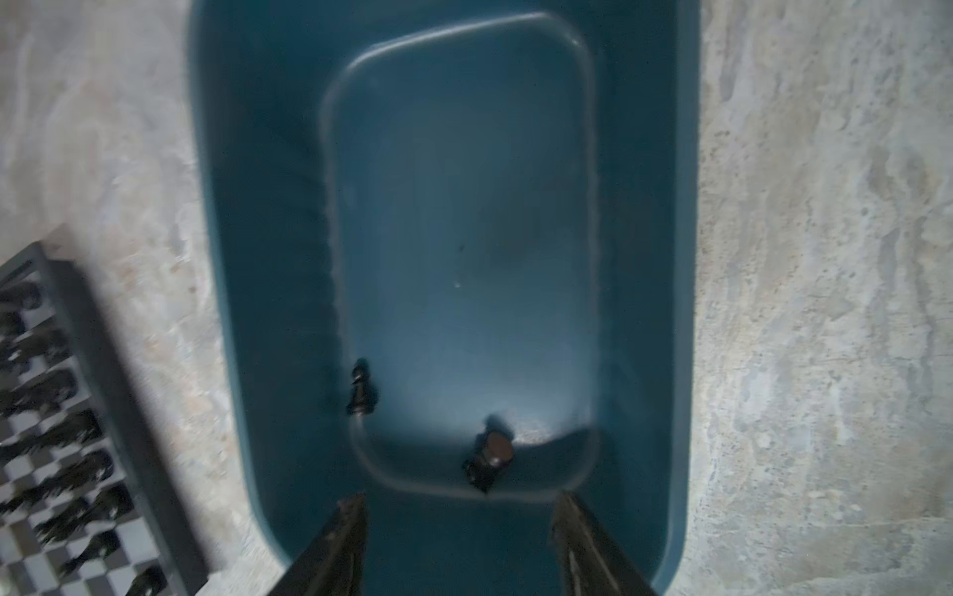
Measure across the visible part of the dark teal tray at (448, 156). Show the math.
Physical size ≈ 16.4 cm
Edge pixels: (219, 297), (693, 297)
Size in the image = 693 − 219 = 474 px
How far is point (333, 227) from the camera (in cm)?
18.1
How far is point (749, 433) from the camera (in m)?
0.154
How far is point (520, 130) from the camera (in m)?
0.157
